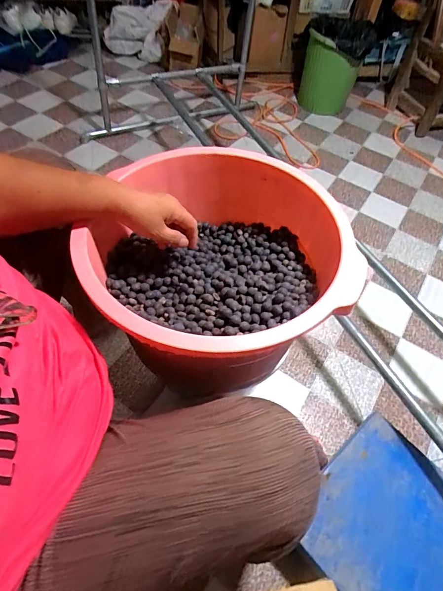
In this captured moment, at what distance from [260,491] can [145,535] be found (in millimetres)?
101

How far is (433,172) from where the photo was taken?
147.0 centimetres

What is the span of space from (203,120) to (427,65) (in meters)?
0.925

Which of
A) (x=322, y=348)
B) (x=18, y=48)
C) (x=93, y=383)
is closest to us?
(x=93, y=383)

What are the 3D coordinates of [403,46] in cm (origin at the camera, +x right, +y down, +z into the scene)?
(84.3, -115.7, 170.5)

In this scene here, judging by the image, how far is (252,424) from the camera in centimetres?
34.4

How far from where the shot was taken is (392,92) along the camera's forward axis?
1773 mm

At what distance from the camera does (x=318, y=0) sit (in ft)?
4.183

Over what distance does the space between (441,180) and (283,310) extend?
1.312m

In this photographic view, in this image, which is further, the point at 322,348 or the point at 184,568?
the point at 322,348

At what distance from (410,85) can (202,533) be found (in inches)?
75.78

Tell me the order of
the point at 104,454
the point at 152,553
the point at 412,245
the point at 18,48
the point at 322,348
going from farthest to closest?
the point at 18,48
the point at 412,245
the point at 322,348
the point at 104,454
the point at 152,553

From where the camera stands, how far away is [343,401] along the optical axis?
2.816 feet

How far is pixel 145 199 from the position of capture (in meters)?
0.469

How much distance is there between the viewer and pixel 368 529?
2.063 ft

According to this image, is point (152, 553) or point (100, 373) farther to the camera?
point (100, 373)

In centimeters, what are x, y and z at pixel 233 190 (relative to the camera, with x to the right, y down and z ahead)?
(1.9, -17.7, 61.8)

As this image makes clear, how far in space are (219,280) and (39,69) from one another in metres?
1.365

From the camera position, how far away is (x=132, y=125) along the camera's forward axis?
51.69 inches

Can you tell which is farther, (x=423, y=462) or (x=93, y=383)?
(x=423, y=462)

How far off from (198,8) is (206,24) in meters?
0.063

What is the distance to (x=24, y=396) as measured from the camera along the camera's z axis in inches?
9.45

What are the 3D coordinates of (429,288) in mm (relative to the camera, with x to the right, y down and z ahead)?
(628, -22, 1110)
